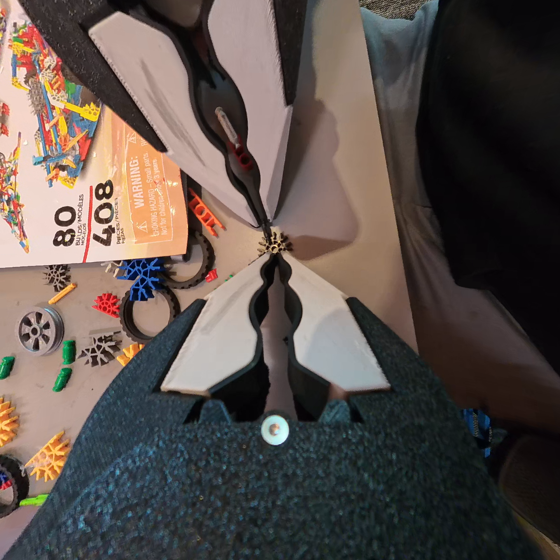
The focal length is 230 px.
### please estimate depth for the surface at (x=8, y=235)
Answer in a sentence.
Seen from the camera, the surface at (x=8, y=235) lies at a depth of 18.9 cm.

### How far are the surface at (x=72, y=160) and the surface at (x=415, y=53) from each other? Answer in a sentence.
The distance from the surface at (x=72, y=160) to the surface at (x=415, y=53) is 34.5 cm.

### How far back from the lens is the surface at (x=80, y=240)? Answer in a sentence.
From where the picture was taken, the surface at (x=80, y=240) is about 17.5 cm away.

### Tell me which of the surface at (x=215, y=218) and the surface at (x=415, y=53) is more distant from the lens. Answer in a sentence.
Seen from the camera, of the surface at (x=215, y=218) and the surface at (x=415, y=53) the further one is the surface at (x=415, y=53).

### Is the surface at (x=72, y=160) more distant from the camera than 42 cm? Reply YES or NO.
NO

